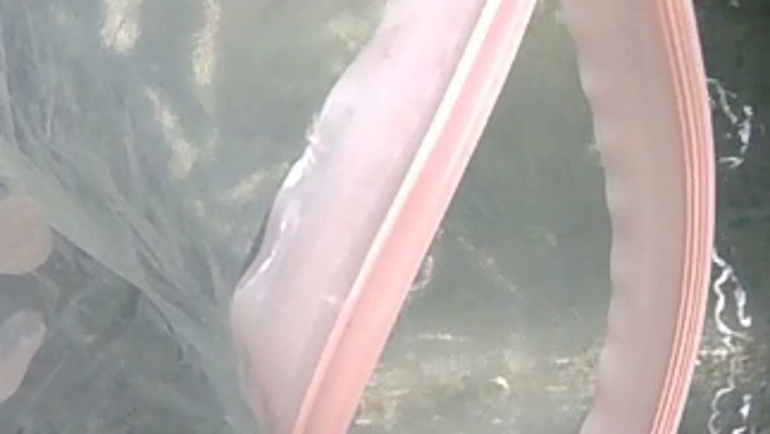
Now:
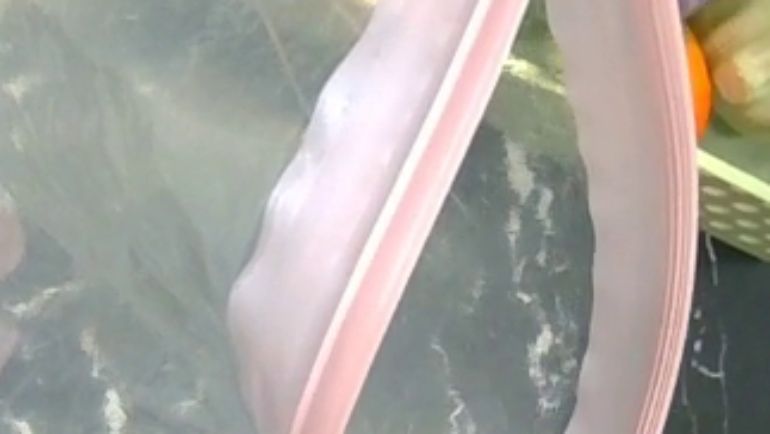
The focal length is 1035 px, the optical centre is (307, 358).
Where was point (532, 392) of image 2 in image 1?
out of view
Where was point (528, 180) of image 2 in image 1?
out of view
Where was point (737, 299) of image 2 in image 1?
out of view
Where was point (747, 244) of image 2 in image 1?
out of view
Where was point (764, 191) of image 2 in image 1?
out of view
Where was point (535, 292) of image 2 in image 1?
out of view
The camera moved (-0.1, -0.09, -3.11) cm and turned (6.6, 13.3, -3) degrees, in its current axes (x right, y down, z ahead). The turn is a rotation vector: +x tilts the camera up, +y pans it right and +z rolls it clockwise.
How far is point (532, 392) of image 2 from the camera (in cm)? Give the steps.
Same point in image 1: out of view, so can't triangulate
Estimated depth ≈ 41.6 cm
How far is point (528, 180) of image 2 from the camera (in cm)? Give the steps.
Same point in image 1: out of view, so can't triangulate
Estimated depth ≈ 41.0 cm
